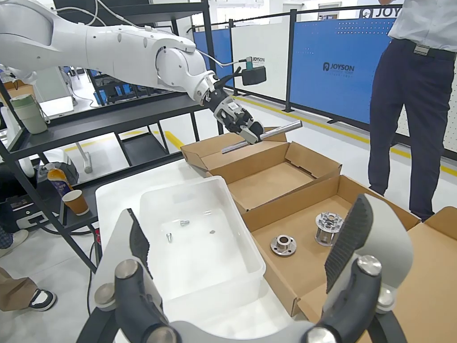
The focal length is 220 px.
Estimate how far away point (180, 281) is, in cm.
40.1
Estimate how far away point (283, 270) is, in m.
0.424
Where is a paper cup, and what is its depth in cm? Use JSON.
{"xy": [73, 199], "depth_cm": 87.1}
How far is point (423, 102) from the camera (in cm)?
85.6
